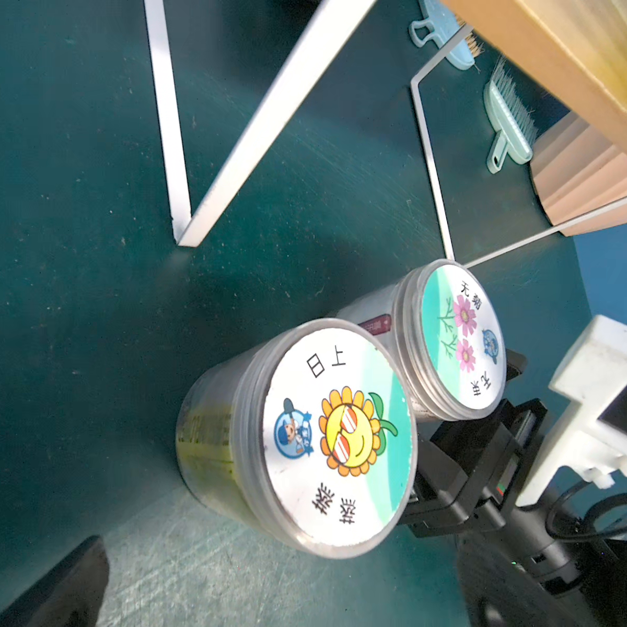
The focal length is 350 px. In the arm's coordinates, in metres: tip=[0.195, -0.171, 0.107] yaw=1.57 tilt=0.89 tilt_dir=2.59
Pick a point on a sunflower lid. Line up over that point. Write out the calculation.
Sunflower lid: at (335, 434)
Going straight down, the gripper lands at: (246, 517)
Gap right in the image ≈ 0.029 m
Gap up in the image ≈ 0.024 m
Image right, in the arm's axes = (cos(yaw), sin(yaw)) = (cos(1.57), sin(1.57)) = (0.001, 1.000)
Image up, in the arm's axes = (-sin(yaw), cos(yaw)) = (-1.000, 0.001)
Move = gap right × image right + gap up × image up = 0.029 × (0.001, 1.000) + 0.024 × (-1.000, 0.001) = (-0.024, 0.029) m
New position = tip + move = (0.195, -0.171) + (-0.024, 0.029) = (0.171, -0.142) m
Length of the move = √((-0.024)² + 0.029²) = 0.038 m
Lined up already (within 0.02 m)? 0.038 ≥ 0.02, so no
